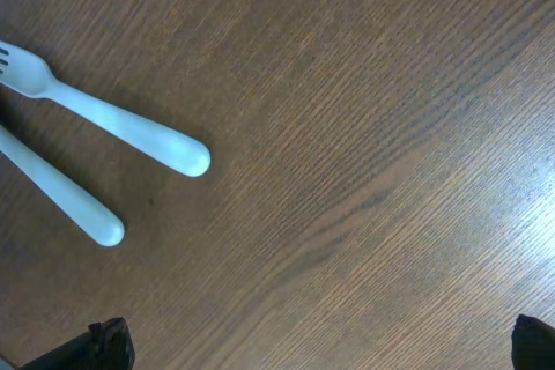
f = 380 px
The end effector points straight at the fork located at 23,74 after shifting 0.175 m left and 0.048 m up.
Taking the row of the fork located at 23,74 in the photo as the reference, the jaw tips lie below it.
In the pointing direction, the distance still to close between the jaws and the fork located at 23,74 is 0.162 m.
